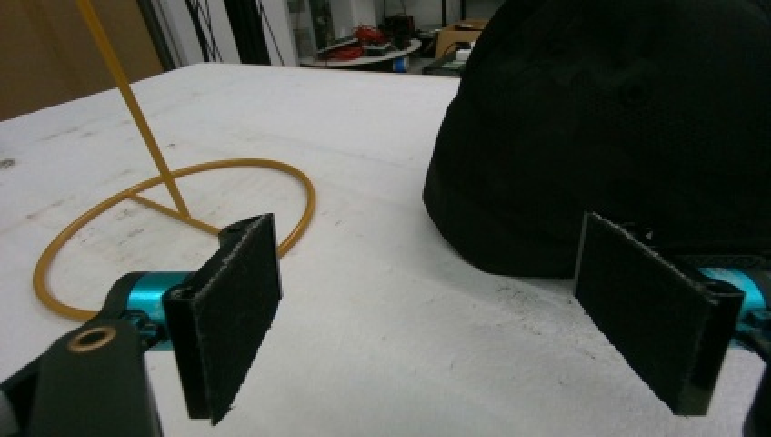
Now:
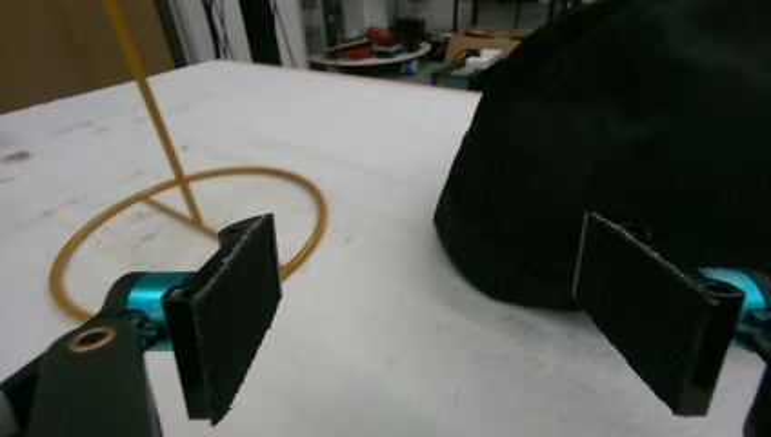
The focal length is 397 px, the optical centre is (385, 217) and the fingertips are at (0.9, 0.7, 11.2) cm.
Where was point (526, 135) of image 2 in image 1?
[509, 94]
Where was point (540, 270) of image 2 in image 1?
[533, 235]
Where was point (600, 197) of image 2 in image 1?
[589, 149]
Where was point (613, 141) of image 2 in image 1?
[599, 88]
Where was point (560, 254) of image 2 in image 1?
[552, 215]
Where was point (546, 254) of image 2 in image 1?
[538, 217]
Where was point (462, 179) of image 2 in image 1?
[447, 150]
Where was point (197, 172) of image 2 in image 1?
[183, 167]
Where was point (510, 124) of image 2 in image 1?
[492, 84]
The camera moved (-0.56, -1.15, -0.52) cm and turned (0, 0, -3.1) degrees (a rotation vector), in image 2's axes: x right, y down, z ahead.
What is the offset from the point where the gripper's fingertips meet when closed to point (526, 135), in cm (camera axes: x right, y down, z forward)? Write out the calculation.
In image 1: (509, 94)
Lens distortion: small
Without the rotation = (509, 94) rotated by (0, 0, 3.1) degrees = (515, 101)
Shift in y = 101 - 135 = -34 px
Pixels from centre = 101 - 217 = -116 px
Depth = (focal length · move down - pixels from centre · move ahead) / shift = (397 · (-1.15) - (-116) · (-0.52)) / (-34) = (-456.55 - 60.32) / (-34) = -516.87 / (-34) = 15.2 cm
Right of the camera = (x - centre x) · depth / focal length = (526 - 385) · 15.2 / 397 = 5.4 cm
Down from the camera = (y - centre y) · depth / focal length = (135 - 217) · 15.2 / 397 = -3.1 cm
Offset = (right, down, depth) - fingertips = (5.4, -3.1, 15.2) - (0.9, 0.7, 11.2) = (4.5, -3.8, 4.0) cm
Between the fingers? no
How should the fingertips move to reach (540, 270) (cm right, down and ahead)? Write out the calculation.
In image 1: (533, 235)
Lens distortion: small
Without the rotation = (533, 235) rotated by (0, 0, 3.1) degrees = (532, 243)
Shift in y = 243 - 270 = -27 px
Pixels from centre = 243 - 217 = 26 px
Depth = (focal length · move down - pixels from centre · move ahead) / shift = (397 · (-1.15) - 26 · (-0.52)) / (-27) = (-456.55 - (-13.52)) / (-27) = -443.03 / (-27) = 16.4 cm
Right of the camera = (x - centre x) · depth / focal length = (540 - 385) · 16.4 / 397 = 6.4 cm
Down from the camera = (y - centre y) · depth / focal length = (270 - 217) · 16.4 / 397 = 2.2 cm
Offset = (right, down, depth) - fingertips = (6.4, 2.2, 16.4) - (0.9, 0.7, 11.2) = (5.5, 1.5, 5.2) cm
Between the fingers? no
